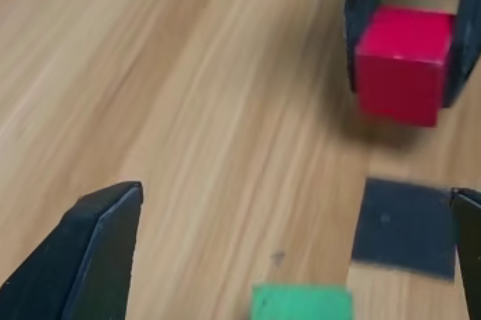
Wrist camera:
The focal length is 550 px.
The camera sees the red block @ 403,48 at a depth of 26.3 cm.
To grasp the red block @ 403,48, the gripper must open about 4.3 cm.
